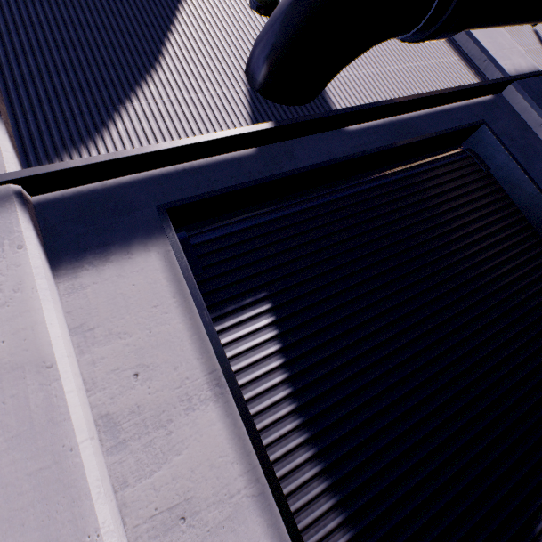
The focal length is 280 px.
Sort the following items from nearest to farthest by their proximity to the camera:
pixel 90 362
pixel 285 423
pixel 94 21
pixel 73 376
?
pixel 73 376, pixel 90 362, pixel 285 423, pixel 94 21

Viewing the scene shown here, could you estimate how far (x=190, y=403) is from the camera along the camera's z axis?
2257mm

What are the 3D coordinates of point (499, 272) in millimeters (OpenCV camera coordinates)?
(3062, 24, 3866)

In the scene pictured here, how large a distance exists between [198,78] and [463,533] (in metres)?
5.54

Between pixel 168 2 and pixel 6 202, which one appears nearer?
pixel 6 202

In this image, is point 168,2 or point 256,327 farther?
point 168,2

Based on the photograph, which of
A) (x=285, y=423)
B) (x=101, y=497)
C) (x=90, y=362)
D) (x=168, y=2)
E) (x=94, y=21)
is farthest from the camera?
(x=168, y=2)

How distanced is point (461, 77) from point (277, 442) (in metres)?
6.19

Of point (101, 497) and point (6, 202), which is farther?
point (6, 202)

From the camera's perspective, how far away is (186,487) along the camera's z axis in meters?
2.07

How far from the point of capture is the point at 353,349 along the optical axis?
3028 millimetres

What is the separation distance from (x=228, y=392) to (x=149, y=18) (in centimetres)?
470

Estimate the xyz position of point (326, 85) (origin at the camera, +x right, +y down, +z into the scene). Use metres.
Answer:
(0.72, -2.42, 3.72)

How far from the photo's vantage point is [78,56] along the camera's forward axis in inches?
127

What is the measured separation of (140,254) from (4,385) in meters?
1.29

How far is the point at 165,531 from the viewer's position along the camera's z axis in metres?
1.96

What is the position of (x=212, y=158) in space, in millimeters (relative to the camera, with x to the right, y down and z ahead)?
(-653, -1240, 3129)

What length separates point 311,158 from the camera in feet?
11.3

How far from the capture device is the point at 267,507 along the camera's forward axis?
2.13m

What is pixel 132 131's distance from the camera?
9.92ft

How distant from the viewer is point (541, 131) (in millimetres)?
4663

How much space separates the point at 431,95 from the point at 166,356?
4741mm

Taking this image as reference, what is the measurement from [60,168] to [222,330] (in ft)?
6.63
